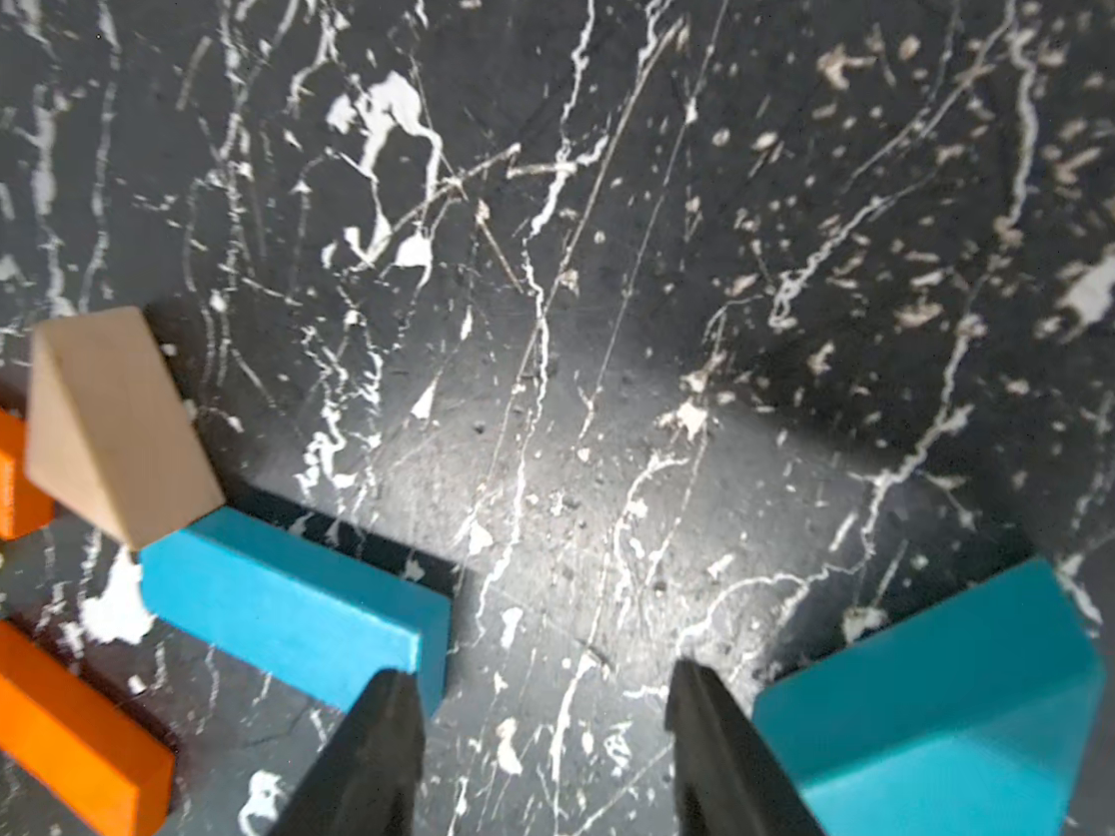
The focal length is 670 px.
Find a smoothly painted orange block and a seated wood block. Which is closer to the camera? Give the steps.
Smoothly painted orange block: pixel (45, 717), depth: about 21.8 cm
Seated wood block: pixel (118, 458), depth: about 16.8 cm
Depths: 16.8 < 21.8
Closer to the camera: seated wood block
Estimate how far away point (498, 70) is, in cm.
13.9
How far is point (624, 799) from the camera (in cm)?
15.5
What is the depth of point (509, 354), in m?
0.148
